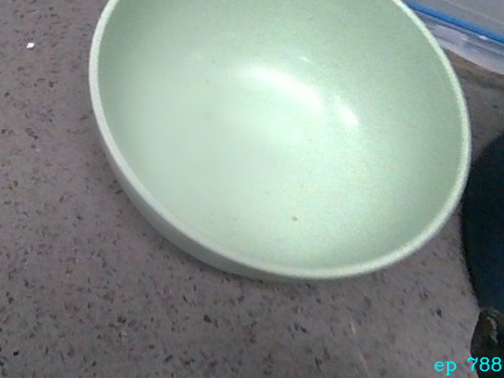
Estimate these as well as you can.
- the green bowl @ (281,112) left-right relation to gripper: right
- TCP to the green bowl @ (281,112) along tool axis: 16.8 centimetres
